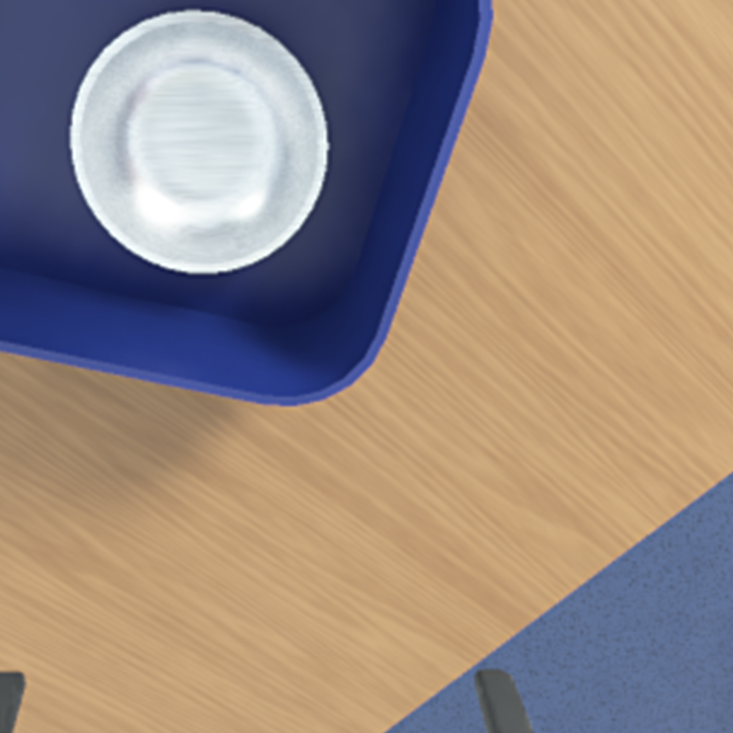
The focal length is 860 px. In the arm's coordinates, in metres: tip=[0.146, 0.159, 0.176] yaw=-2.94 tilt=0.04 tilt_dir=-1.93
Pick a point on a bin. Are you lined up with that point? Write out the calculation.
Bin: at (6, 204)
Where the gripper would land: (239, 222)
Error right in the picture ~ -0.089 m
Error up in the picture ~ 0.004 m
Picture right, in the arm's axes = (cos(yaw), sin(yaw)) = (cos(-2.94), sin(-2.94)) = (-0.980, -0.200)
Picture up, in the arm's axes = (-sin(yaw), cos(yaw)) = (0.200, -0.980)
Move = error right * picture right + error up * picture up = -0.089 * (-0.980, -0.200) + 0.004 * (0.200, -0.980) = (0.088, 0.014) m
New position = tip + move = (0.146, 0.159) + (0.088, 0.014) = (0.234, 0.173) m
Distance to move = sqrt(0.088**2 + 0.014**2) = 0.089 m
Lined up (within 0.02 m)? 0.089 >= 0.02, so no
